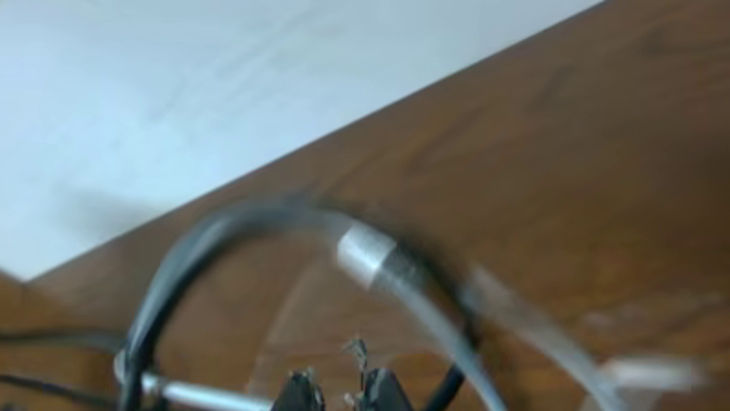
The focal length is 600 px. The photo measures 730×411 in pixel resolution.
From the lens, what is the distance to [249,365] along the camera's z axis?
58.6 cm

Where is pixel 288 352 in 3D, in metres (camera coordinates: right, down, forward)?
(-0.073, 0.140, 0.561)

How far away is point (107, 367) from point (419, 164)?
1.621 feet

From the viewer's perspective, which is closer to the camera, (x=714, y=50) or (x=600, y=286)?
(x=600, y=286)

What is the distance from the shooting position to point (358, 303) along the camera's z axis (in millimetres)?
539

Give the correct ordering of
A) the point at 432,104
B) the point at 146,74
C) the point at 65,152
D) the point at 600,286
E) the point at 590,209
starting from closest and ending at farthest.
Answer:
1. the point at 600,286
2. the point at 590,209
3. the point at 432,104
4. the point at 146,74
5. the point at 65,152

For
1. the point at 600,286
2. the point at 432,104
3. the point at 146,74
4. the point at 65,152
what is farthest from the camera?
the point at 65,152

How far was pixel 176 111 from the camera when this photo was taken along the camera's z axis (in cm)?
71.8

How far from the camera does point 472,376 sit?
430mm

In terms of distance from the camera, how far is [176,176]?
2.694ft

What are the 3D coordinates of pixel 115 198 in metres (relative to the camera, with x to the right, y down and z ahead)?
(-0.378, -0.011, 0.882)

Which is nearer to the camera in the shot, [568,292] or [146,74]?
[568,292]

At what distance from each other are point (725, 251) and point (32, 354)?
96.6 cm

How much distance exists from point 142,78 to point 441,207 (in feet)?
1.257

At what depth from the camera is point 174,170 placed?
0.814 meters

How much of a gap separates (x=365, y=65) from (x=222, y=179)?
292mm

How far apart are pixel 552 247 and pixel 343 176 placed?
0.274 meters

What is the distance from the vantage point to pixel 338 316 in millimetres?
545

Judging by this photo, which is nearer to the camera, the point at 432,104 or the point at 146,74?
the point at 432,104

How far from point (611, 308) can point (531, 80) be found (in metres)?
0.242

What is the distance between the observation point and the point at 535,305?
429 millimetres

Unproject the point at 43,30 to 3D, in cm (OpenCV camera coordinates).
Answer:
(-35.3, -19.2, 63.6)

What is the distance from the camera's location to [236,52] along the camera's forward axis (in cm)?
63.9
